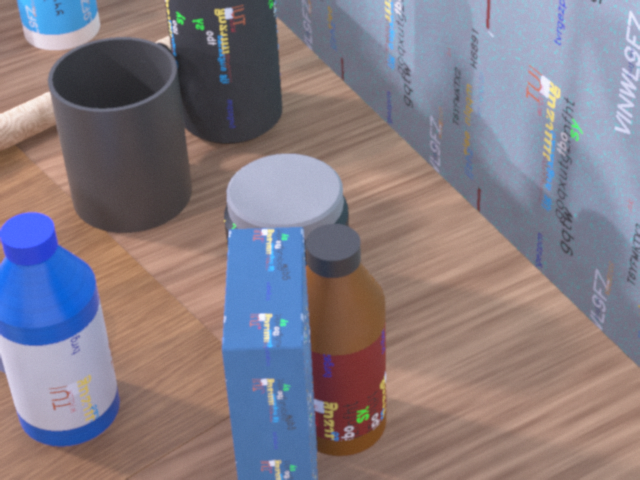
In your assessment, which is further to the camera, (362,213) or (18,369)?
(362,213)

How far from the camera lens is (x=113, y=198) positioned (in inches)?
38.08

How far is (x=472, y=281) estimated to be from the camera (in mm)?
939

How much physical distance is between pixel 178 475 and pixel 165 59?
305 mm

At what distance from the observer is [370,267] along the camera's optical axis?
0.954m

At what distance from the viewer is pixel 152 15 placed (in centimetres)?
120.2

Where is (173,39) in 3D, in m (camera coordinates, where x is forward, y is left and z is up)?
(1.015, 0.108, 0.147)

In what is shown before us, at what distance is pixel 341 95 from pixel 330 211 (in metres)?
0.266

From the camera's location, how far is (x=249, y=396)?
66.8cm

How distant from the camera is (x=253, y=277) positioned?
68.2cm

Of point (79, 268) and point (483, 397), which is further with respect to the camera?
point (483, 397)

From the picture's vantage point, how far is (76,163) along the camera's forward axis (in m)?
0.959

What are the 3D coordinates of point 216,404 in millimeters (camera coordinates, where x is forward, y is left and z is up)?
(865, 65, -103)

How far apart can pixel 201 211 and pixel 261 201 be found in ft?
0.489

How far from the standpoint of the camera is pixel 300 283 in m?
0.677

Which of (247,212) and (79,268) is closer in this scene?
(79,268)

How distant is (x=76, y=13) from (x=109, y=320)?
33.9cm
